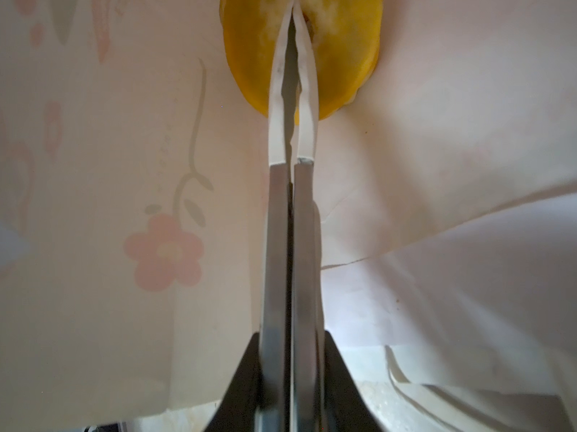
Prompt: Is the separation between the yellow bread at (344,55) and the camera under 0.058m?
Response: no

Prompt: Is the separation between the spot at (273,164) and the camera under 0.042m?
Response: no

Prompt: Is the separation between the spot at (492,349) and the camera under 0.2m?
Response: yes

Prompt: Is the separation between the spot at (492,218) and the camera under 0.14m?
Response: yes

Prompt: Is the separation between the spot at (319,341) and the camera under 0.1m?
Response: yes

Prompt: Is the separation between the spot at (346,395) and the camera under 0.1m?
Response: yes

